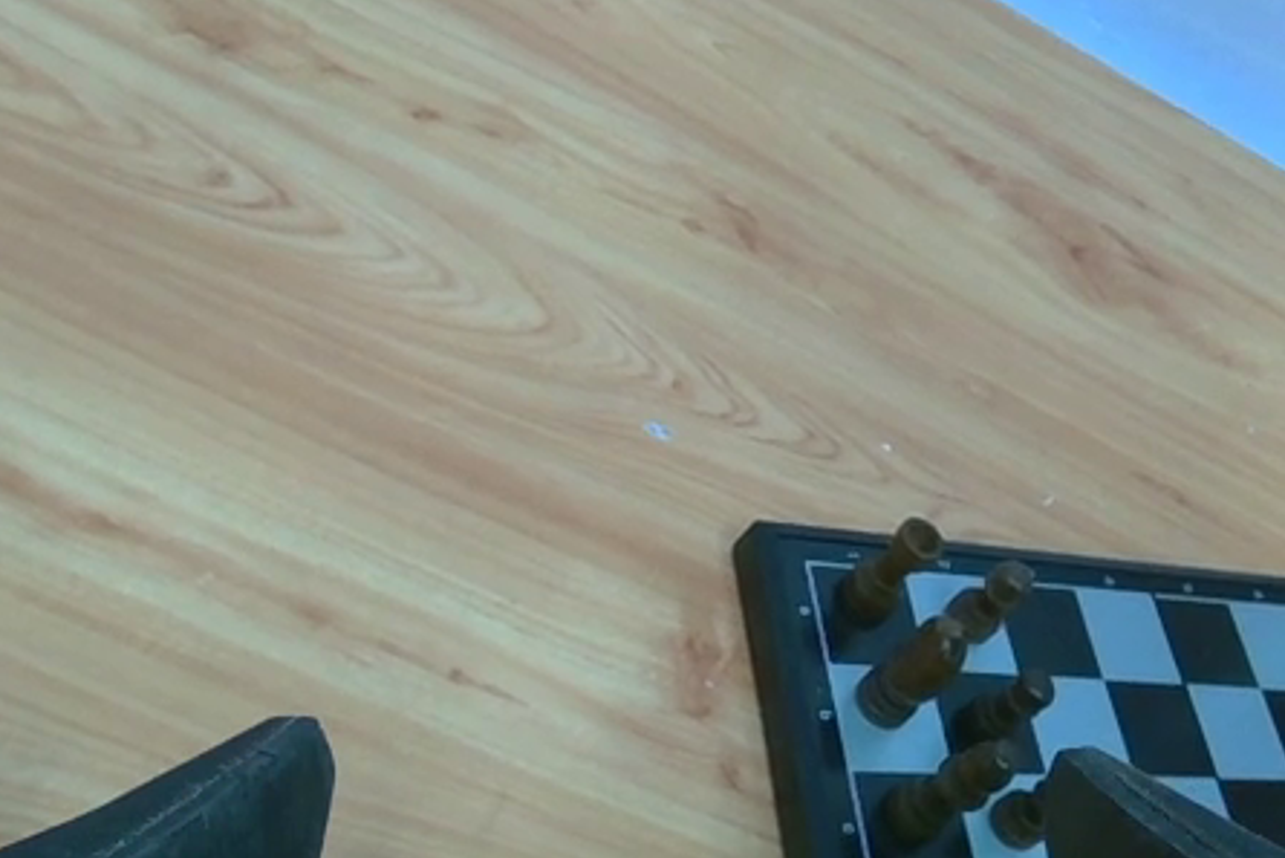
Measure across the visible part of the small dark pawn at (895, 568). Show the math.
Actual size ≈ 3.5 cm
Edge pixels: (846, 618), (933, 530)
Apparent size = sqrt((933 - 846)^2 + (618 - 530)^2) = 124 px
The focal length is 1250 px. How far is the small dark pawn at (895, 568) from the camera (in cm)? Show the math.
Distance from the camera = focal length * actual size / apparent size = 1250 * 3.5 / 124 = 35.3 cm
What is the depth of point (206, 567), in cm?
30.4
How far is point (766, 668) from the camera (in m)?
0.343
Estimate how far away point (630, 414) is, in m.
0.380
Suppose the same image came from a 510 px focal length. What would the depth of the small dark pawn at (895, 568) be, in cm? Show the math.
Distance from the camera = focal length * actual size / apparent size = 510 * 3.5 / 124 = 14.4 cm
